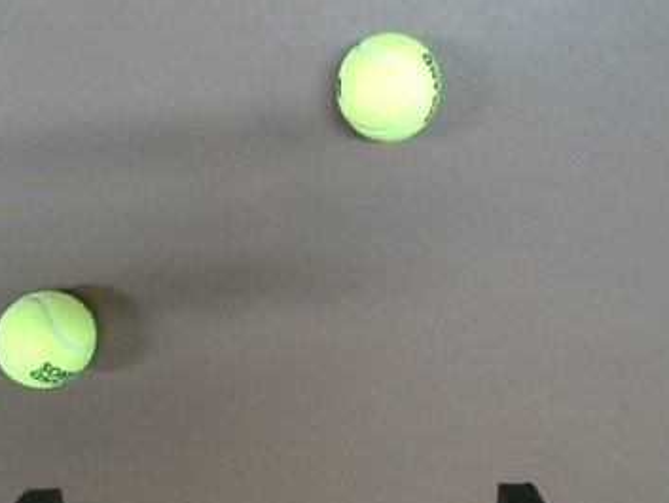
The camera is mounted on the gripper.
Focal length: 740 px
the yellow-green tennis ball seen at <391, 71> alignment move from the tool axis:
51 mm to the right and 123 mm up.
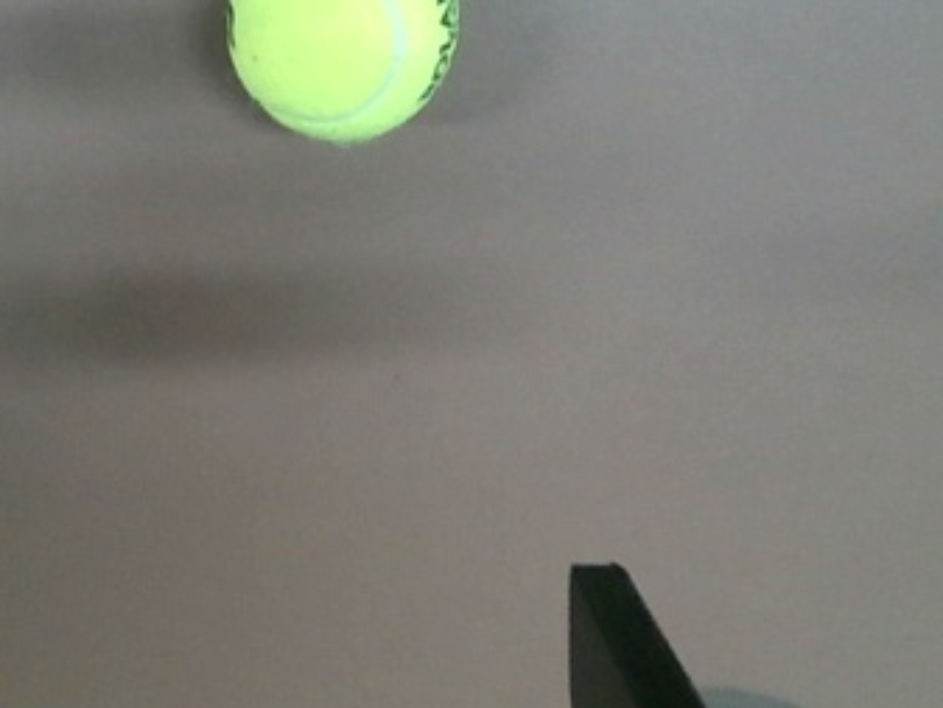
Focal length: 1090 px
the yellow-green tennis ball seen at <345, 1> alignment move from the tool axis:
18 mm to the right and 96 mm up.
